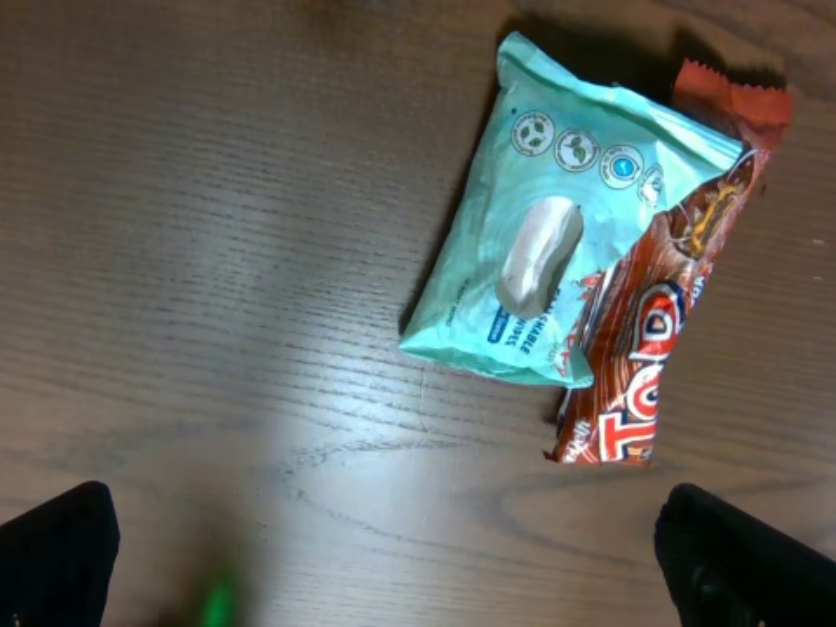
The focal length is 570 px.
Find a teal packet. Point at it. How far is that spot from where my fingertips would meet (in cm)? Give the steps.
Where the fingertips would meet: pixel (379, 515), depth ≈ 9.5 cm
Teal packet: pixel (593, 157), depth ≈ 17.9 cm
Ahead = object depth - fingertip depth = 17.9 - 9.5 = 8.4 cm
Right of the fingertips ≈ 6.7 cm
Down from the fingertips ≈ -8.4 cm
Straight-line distance = √(ahead² + right² + down²) = √(8.4² + 6.7² + (-8.4)²) = 13.6 cm
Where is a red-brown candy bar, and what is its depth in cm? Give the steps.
Pixel: (653, 284)
Opposite edges: (586, 462), (739, 86)
Apparent size = √((739 - 586)² + (462 - 86)²) = 406 px
Real size ≈ 15.9 cm
Distance from the camera = focal length · real size / apparent size = 570 · 15.9 / 406 = 22.3 cm
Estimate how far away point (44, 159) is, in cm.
21.0
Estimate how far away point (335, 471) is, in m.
0.288
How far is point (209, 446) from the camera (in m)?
0.278
